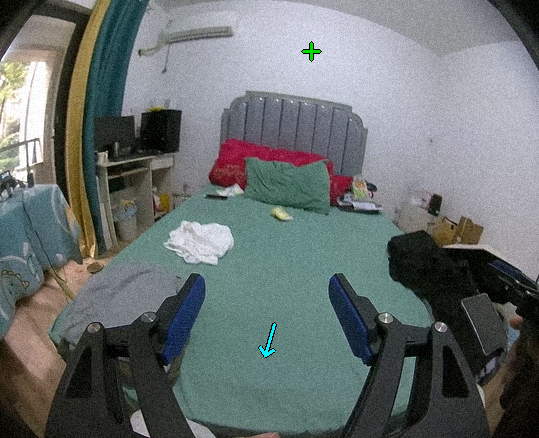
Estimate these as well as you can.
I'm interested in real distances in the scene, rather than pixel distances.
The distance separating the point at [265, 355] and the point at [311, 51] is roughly 228 cm.
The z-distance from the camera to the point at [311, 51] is 149 cm.
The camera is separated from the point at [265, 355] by 39 cm.
